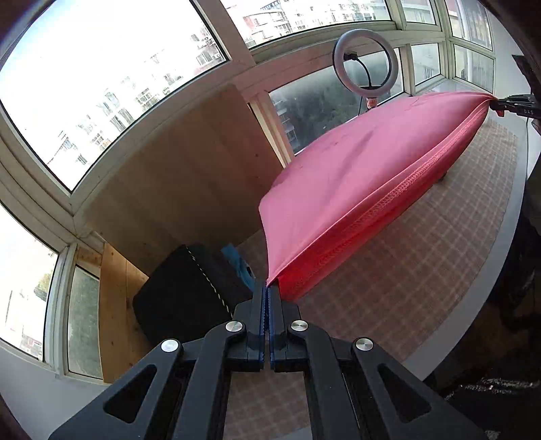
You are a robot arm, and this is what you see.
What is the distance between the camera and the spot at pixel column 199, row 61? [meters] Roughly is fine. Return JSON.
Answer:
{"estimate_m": 0.38}
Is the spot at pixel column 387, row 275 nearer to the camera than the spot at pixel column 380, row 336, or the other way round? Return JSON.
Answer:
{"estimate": "spot at pixel column 380, row 336"}
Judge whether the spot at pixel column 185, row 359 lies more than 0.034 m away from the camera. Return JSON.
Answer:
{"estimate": true}
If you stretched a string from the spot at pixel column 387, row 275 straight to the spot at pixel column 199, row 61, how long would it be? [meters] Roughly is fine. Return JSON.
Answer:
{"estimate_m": 0.72}
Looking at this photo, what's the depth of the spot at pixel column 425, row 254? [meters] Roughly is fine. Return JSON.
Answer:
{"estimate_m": 0.43}
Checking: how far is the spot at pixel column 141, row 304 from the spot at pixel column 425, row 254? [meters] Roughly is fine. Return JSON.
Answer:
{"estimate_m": 0.75}
